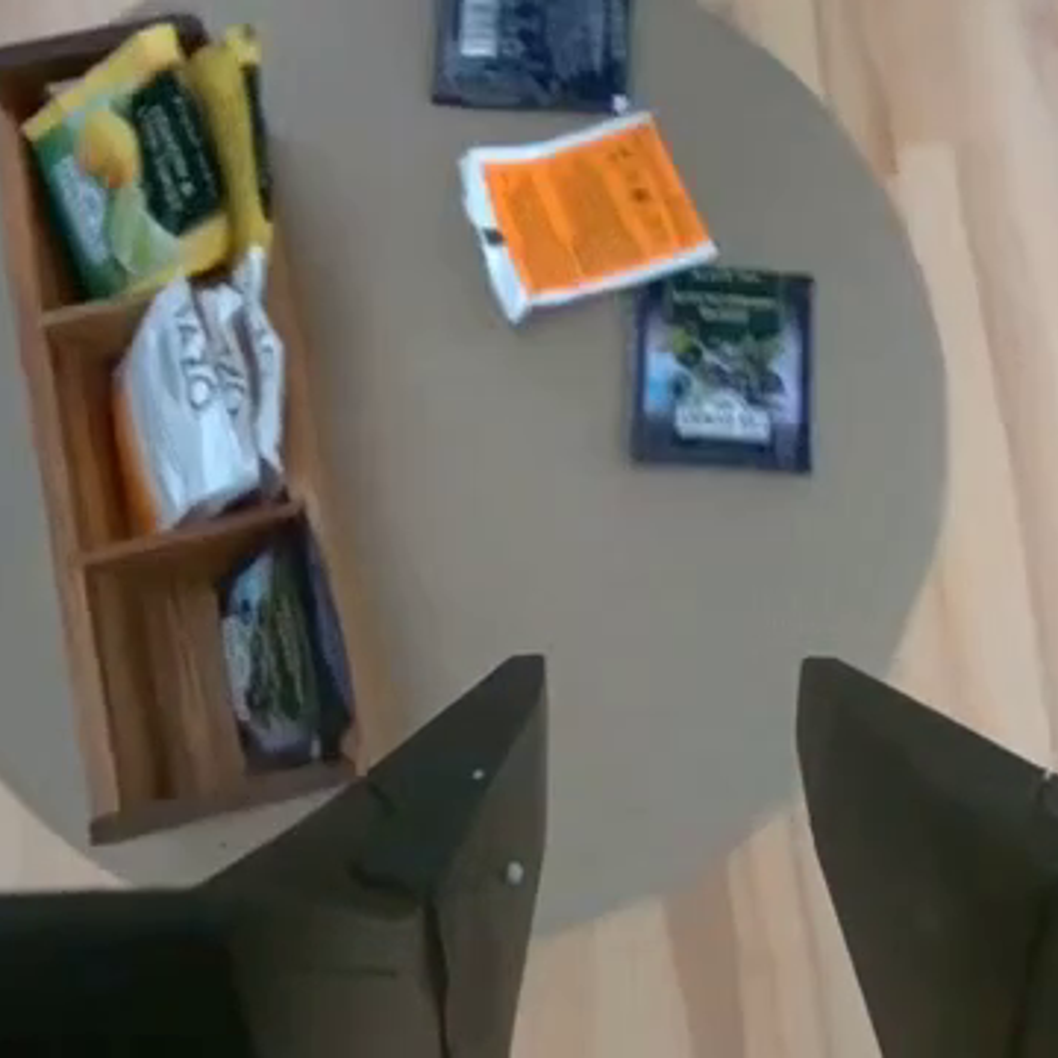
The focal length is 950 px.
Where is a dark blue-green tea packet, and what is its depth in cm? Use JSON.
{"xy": [527, 54], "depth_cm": 36.2}
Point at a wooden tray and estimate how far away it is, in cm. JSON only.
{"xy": [136, 583], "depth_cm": 30.0}
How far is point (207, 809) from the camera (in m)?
0.246
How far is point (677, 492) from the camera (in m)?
0.335
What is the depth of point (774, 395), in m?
0.338
